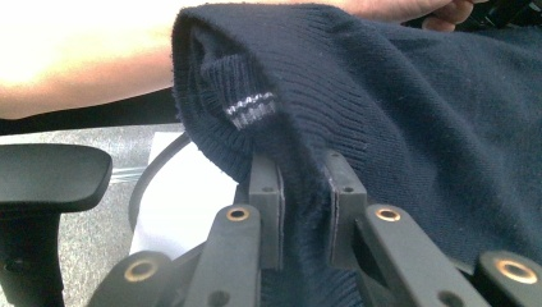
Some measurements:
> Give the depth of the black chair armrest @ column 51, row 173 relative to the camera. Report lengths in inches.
roughly 11.1 in
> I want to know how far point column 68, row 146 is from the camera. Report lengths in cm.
roughly 31.7 cm
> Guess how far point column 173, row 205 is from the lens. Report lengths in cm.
roughly 31.6 cm
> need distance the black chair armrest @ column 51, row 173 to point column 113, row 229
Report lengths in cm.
roughly 89.8 cm
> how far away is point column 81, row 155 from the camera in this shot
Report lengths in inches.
roughly 12.3 in
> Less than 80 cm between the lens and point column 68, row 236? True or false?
false
